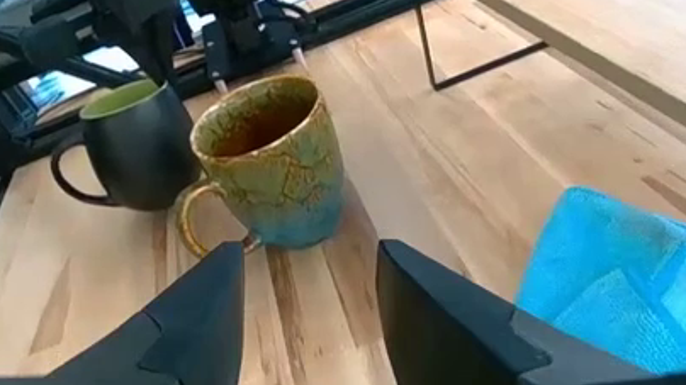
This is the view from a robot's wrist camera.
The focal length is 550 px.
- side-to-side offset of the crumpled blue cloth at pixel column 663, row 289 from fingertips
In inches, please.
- 7.7 in to the right
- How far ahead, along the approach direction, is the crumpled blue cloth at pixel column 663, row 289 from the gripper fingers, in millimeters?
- Approx. 149 mm
